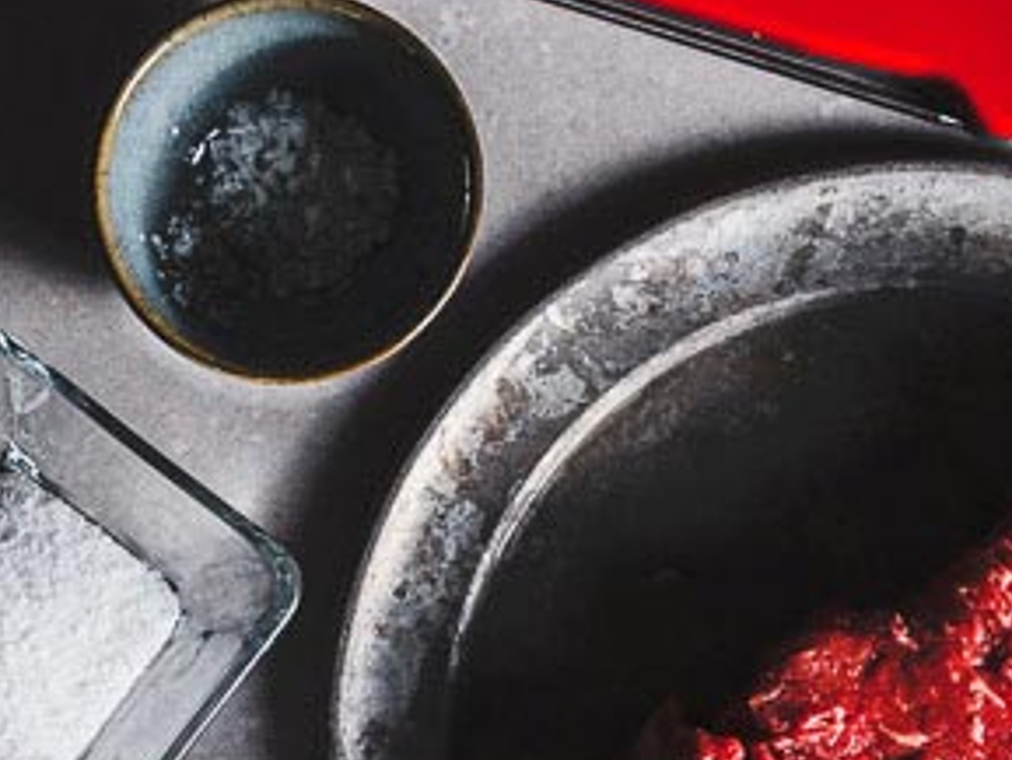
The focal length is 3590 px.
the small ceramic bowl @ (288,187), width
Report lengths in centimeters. Roughly 7.6 cm
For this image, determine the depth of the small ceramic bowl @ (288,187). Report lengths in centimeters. Roughly 71.0 cm
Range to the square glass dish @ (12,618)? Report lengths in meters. Roughly 0.694 m
